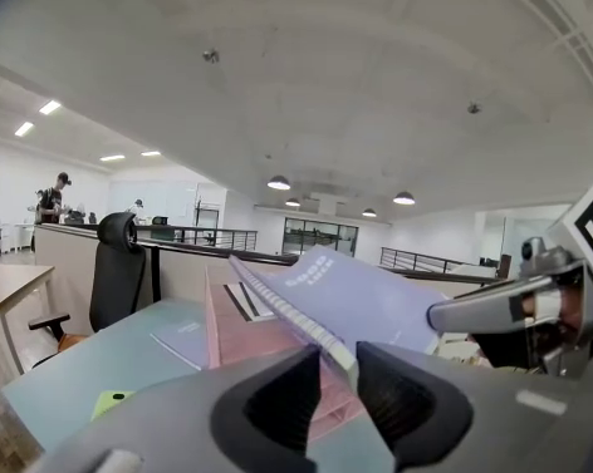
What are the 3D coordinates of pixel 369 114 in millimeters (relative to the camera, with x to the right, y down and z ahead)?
(1245, -2252, 2963)

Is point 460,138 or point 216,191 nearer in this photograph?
point 460,138

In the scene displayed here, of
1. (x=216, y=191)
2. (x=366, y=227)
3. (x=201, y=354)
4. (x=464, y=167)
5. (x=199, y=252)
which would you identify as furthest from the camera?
(x=366, y=227)

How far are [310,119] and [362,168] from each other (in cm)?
207.9

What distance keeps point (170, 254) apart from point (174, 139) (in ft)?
9.233

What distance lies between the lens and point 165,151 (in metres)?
2.702

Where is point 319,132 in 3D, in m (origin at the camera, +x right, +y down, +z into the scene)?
(0.436, -2.232, 3.769)

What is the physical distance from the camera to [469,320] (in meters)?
0.094

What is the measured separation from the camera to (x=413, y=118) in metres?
2.696

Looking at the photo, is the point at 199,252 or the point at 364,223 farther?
the point at 364,223

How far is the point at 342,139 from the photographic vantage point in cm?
386.6

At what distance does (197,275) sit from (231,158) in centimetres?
425.0

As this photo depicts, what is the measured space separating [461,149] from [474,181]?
2.436ft

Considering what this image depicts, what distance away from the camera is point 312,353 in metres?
0.094

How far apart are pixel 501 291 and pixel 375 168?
17.384 ft

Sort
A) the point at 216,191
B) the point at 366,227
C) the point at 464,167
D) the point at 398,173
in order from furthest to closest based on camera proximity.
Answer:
1. the point at 366,227
2. the point at 216,191
3. the point at 398,173
4. the point at 464,167

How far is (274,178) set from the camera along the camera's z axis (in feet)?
13.910

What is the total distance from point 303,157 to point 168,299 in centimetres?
472.0

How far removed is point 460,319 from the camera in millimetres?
100

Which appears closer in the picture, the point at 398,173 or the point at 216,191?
the point at 398,173

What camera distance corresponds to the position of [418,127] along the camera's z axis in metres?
2.850

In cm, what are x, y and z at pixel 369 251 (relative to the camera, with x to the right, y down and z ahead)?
(283.5, 56.6, 689.5)

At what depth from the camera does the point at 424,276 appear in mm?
822
